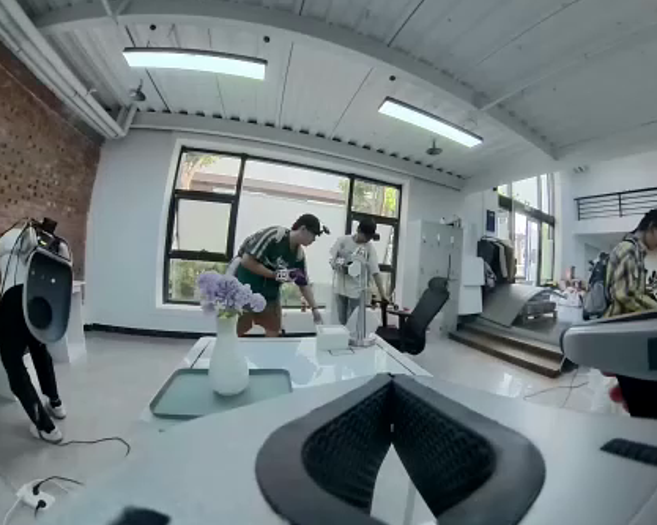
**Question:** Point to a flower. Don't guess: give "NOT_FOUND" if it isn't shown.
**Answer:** [222, 295]

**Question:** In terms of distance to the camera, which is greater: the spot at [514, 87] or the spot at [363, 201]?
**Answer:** Of the spot at [514, 87] and the spot at [363, 201], the one sitting further away is the spot at [363, 201].

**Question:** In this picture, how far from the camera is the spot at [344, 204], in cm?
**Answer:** From the lens, the spot at [344, 204] is about 379 centimetres away.

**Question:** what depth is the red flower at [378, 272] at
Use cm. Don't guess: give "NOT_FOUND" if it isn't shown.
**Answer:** NOT_FOUND

